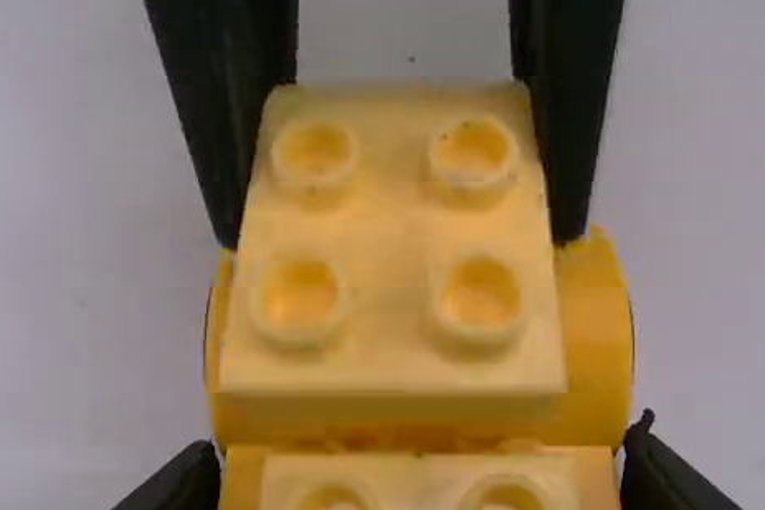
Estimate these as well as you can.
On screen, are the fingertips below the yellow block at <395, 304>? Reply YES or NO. YES
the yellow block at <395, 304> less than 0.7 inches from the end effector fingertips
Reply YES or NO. NO
